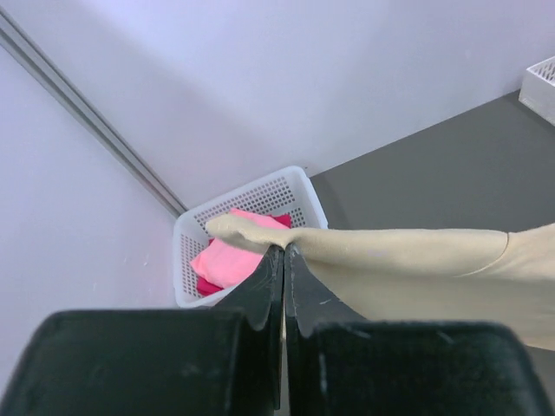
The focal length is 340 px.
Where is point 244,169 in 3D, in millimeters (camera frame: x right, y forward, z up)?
(-92, 845, 98)

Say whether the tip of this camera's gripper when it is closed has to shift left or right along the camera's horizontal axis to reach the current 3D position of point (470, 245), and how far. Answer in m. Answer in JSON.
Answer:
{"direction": "right", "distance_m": 0.083}

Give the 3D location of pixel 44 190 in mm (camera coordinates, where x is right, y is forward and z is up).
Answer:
(-349, 492, 27)

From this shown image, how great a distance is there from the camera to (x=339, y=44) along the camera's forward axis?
0.673 metres

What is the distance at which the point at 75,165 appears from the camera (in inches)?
22.70

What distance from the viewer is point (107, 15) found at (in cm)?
55.2

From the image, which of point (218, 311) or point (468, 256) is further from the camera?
point (468, 256)

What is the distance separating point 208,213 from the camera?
33.83 inches

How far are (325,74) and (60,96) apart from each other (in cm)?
50.8

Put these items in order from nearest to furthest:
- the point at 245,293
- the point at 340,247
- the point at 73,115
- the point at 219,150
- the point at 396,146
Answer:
the point at 245,293
the point at 340,247
the point at 73,115
the point at 219,150
the point at 396,146

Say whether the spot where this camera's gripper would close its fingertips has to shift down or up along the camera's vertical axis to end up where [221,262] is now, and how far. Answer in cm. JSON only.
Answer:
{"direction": "down", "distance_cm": 10.4}

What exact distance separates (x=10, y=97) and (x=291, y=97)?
49.0 cm

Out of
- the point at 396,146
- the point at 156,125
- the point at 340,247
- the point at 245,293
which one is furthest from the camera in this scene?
the point at 396,146

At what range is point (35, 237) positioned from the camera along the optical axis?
0.447 meters

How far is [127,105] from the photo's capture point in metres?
0.662

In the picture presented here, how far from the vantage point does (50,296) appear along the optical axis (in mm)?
437

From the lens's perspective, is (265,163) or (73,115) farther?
(265,163)

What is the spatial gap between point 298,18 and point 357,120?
0.283 meters

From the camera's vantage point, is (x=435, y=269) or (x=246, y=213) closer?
(x=435, y=269)

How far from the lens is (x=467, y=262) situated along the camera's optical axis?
0.151 meters

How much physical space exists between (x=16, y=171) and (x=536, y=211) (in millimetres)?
890

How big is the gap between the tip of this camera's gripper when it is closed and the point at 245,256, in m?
0.633

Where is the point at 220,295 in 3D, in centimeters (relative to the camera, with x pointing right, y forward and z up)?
(-12.6, 69.6, -17.8)

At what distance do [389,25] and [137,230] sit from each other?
0.653 m

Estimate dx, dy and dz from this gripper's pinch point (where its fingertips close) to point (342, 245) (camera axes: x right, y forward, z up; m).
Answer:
(0.026, 0.000, 0.003)

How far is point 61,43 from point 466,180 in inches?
32.95

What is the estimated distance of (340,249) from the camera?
15.0cm
